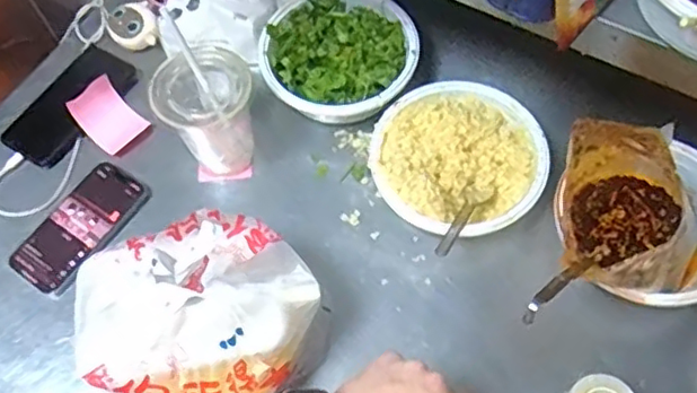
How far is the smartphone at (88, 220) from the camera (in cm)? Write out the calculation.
Edges: (130, 174), (28, 282)
Real size across the line of sight ≈ 15.6 cm
Size in the image = sqrt((130 - 28)^2 + (282 - 174)^2) = 149 px
Focal length ≈ 690 px
Depth = focal length * real size / size in the image = 690 * 15.6 / 149 = 72.2 cm
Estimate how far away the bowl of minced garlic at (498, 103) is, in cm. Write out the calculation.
Edges: (367, 162), (550, 162)
Real size across the line of sight ≈ 18.6 cm
Size in the image = 550 - 367 = 183 px
Depth = focal length * real size / size in the image = 690 * 18.6 / 183 = 70.1 cm
